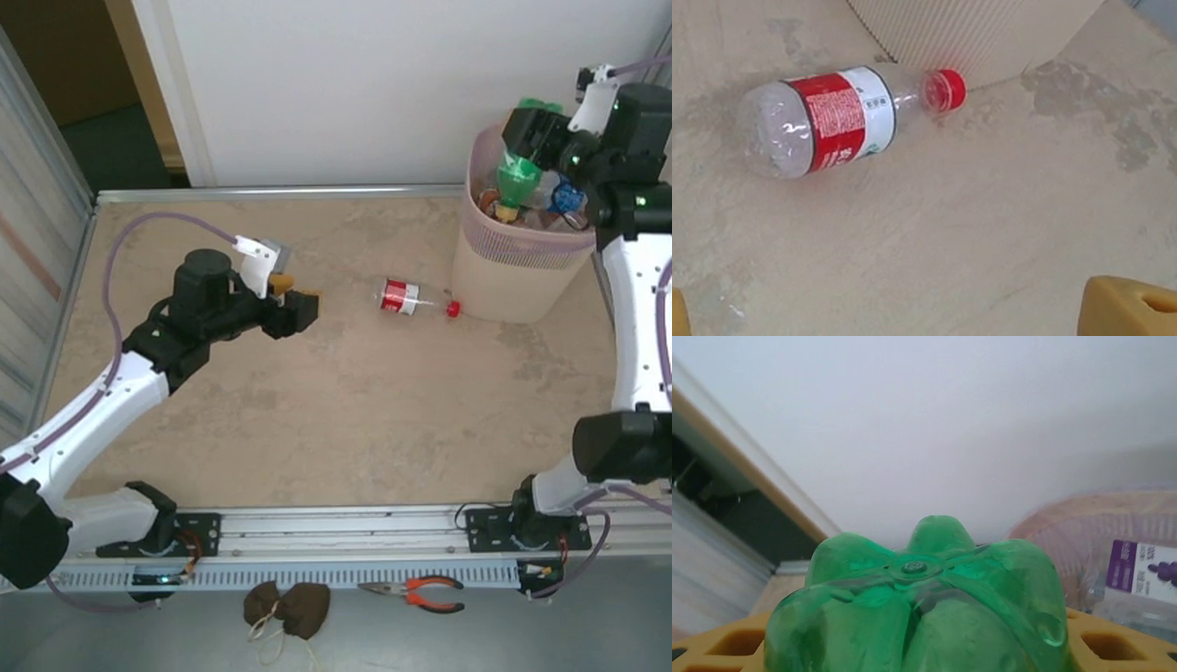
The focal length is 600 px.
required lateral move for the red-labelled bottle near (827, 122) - Left.
